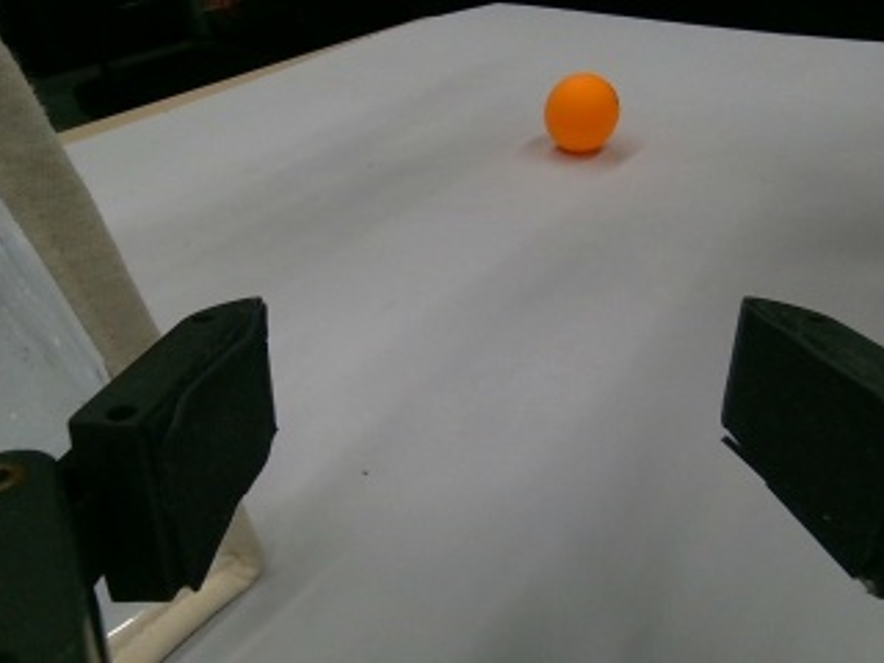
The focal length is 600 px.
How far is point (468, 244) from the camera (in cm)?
27.0
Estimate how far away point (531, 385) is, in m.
0.20
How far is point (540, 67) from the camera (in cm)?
47.4
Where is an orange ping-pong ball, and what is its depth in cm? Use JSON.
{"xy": [581, 109], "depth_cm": 31.3}
